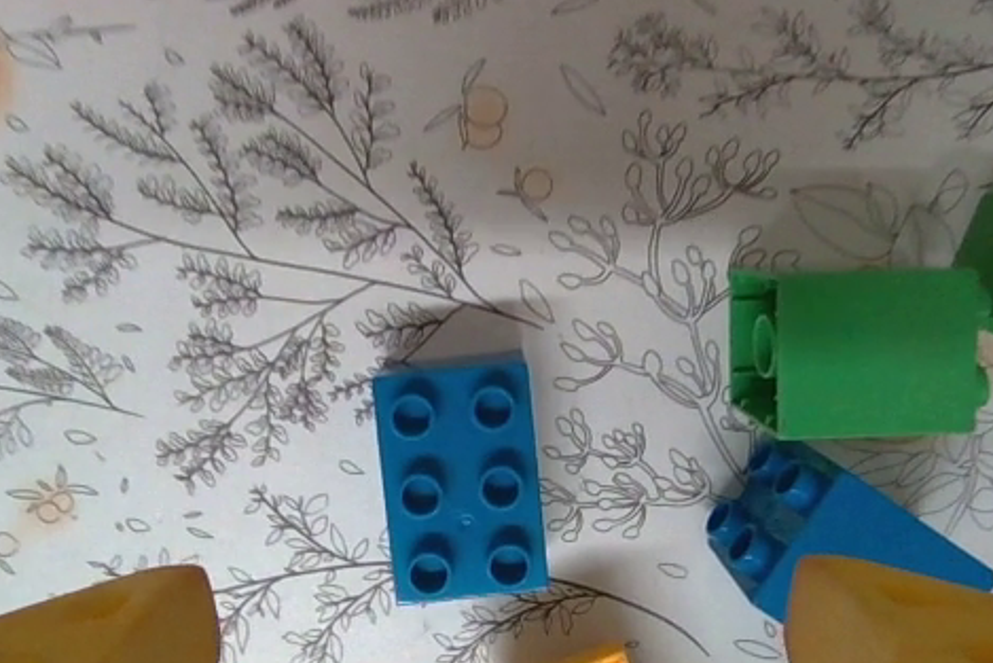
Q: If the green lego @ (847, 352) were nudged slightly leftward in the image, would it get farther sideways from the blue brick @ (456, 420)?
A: no
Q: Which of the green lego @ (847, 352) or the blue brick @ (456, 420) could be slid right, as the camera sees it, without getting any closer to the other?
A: the green lego
